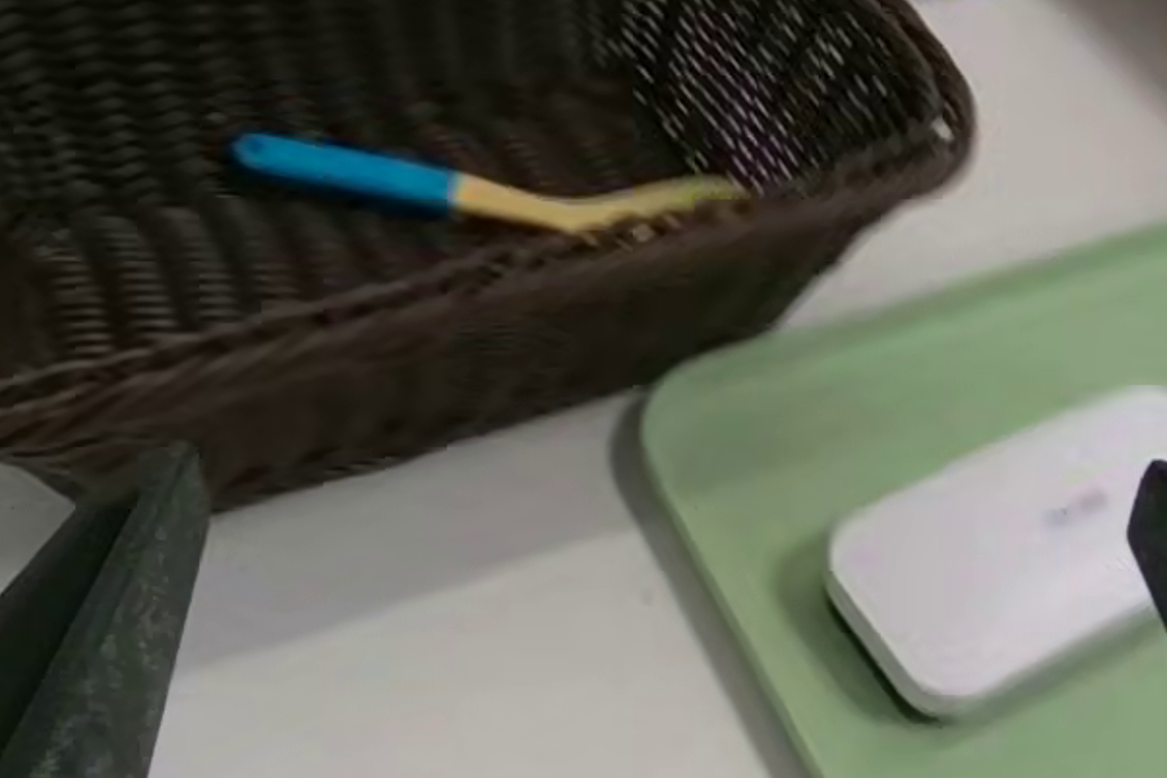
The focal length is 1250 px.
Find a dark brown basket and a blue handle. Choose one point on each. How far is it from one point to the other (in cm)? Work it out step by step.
Dark brown basket: pixel (566, 8), depth ~ 44.9 cm
Blue handle: pixel (308, 163), depth ~ 42.2 cm
Difference in the image plane ~ 10.8 cm
Depth difference = 44.9 - 42.2 = 2.7 cm
Total distance = sqrt(difference in the image plane**2 + depth difference**2) = sqrt(10.8**2 + 2.7**2) = 11.1 cm
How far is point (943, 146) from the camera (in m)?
0.33
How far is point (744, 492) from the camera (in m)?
0.38
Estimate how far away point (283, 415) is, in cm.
32.7
